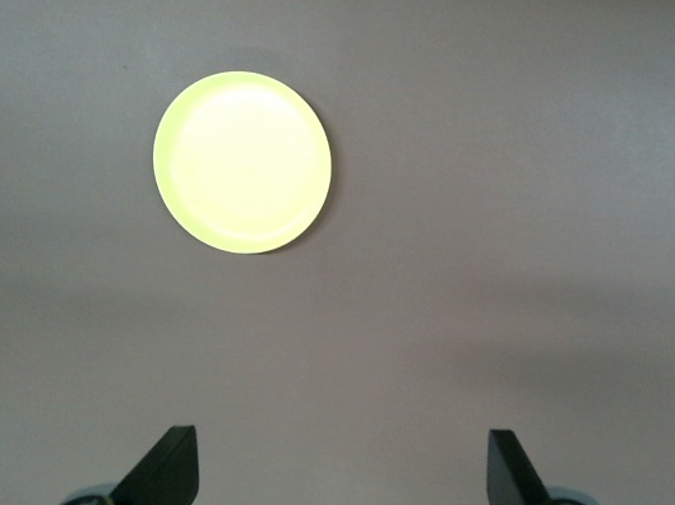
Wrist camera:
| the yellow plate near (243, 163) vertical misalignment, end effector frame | Up: 12.1 cm |
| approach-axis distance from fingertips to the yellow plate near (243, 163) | 37.6 cm |
